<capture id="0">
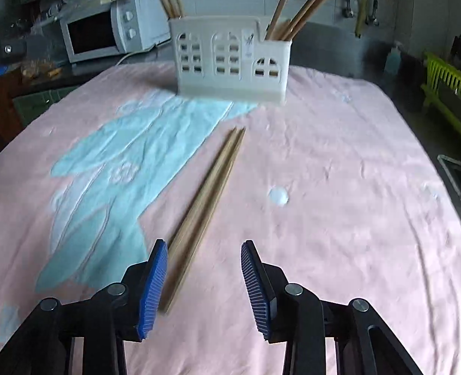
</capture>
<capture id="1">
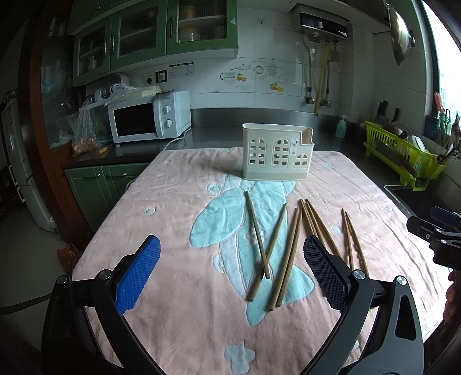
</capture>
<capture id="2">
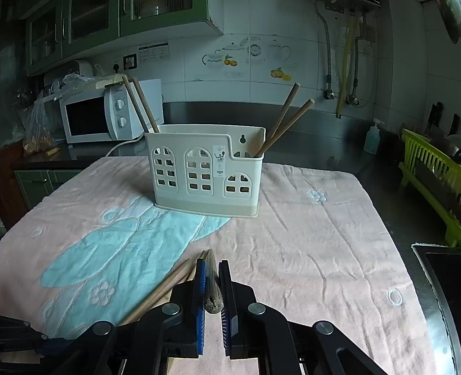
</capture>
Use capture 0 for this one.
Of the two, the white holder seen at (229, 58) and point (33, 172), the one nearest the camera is point (33, 172).
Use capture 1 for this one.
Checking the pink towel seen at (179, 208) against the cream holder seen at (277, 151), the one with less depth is the pink towel.
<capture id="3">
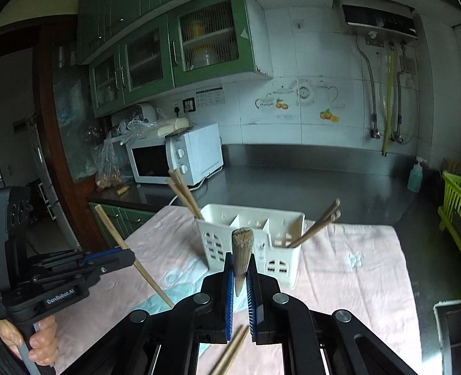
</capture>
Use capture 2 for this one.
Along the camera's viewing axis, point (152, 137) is 13.4 inches out.
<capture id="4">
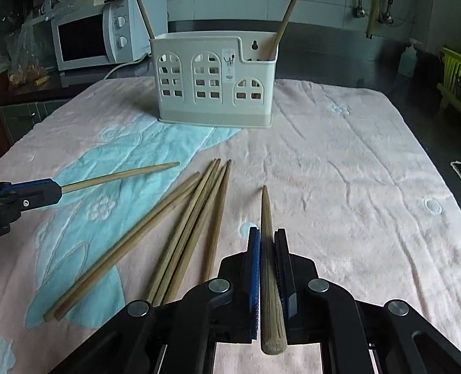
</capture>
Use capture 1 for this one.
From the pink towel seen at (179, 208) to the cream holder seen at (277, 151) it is 10.9 inches.
